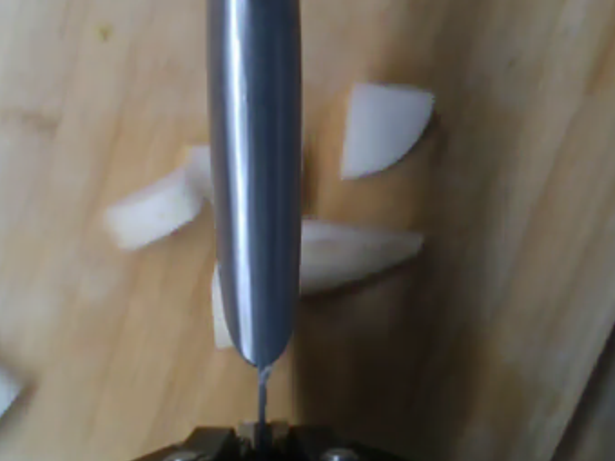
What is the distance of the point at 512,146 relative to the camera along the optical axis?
28.4 centimetres

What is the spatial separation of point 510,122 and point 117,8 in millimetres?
139

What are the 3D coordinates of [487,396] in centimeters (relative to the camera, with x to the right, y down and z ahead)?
(6.6, 6.1, 30.5)

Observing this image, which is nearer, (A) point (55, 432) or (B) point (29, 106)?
(B) point (29, 106)

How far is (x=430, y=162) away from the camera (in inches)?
11.26

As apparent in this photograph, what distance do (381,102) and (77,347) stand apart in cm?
14.1

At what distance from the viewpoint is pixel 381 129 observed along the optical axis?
27.5cm

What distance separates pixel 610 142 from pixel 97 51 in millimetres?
178

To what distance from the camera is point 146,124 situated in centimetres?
28.3

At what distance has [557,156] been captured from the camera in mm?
285

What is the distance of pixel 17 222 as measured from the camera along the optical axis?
29.0 centimetres

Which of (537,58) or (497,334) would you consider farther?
(497,334)

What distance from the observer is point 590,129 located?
0.927ft

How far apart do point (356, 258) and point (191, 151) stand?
6.9 cm

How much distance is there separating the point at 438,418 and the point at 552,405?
0.04 m

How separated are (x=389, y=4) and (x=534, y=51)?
51mm

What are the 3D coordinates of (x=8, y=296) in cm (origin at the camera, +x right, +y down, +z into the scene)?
(-10.9, 2.4, 29.6)

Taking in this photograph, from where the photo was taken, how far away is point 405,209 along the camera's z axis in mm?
290

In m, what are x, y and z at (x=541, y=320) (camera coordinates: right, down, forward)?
(0.084, 0.032, 0.298)

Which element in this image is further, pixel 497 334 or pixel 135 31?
pixel 497 334

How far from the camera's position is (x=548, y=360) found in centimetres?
30.2
